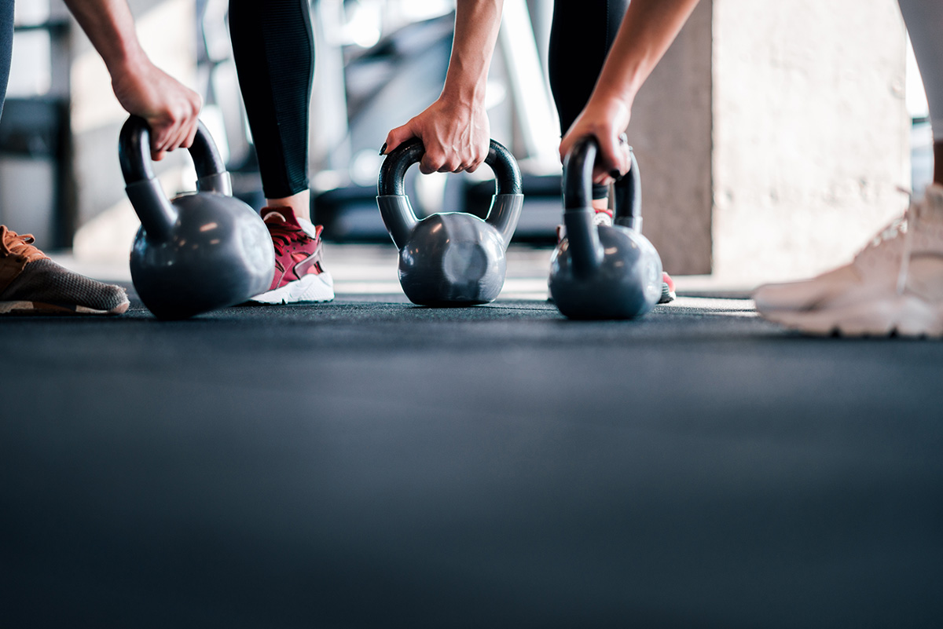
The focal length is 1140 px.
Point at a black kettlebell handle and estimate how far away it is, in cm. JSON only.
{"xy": [416, 155], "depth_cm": 160.4}
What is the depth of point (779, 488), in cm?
87.7
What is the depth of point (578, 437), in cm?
89.9
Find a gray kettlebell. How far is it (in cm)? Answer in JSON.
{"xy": [192, 232], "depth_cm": 133.0}
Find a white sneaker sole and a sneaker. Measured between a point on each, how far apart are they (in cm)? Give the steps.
White sneaker sole: at (301, 290), depth ≈ 173.4 cm
Sneaker: at (295, 260), depth ≈ 171.7 cm
Offset in the image plane ≈ 4.5 cm
Depth offset = 173.4 − 171.7 = 1.7 cm
Total distance = √(offset in the image plane² + depth offset²) = √(4.5² + 1.7²) = 4.8 cm
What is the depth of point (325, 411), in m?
0.935
